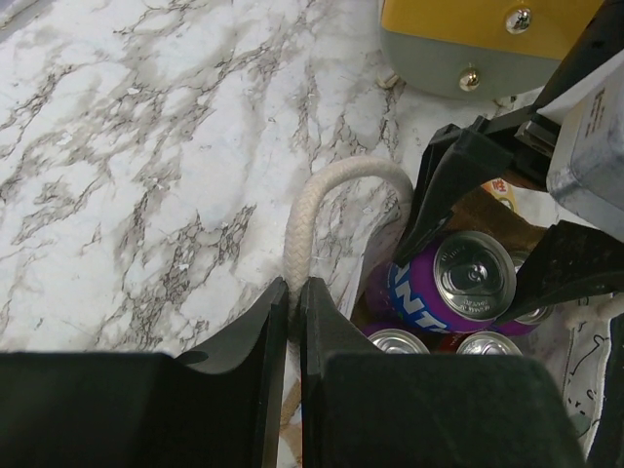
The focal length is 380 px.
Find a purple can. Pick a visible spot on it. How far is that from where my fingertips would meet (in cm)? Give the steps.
Where the fingertips would meet: at (297, 286), depth ≈ 14.9 cm
Purple can: at (458, 285), depth ≈ 22.1 cm
Ahead = object depth - fingertip depth = 22.1 - 14.9 = 7.2 cm
Right of the fingertips ≈ 9.0 cm
Down from the fingertips ≈ 0.8 cm
Straight-line distance = √(ahead² + right² + down²) = √(7.2² + 9.0² + 0.8²) = 11.6 cm
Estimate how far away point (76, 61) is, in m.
0.410
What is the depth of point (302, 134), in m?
0.421
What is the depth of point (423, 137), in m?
0.443
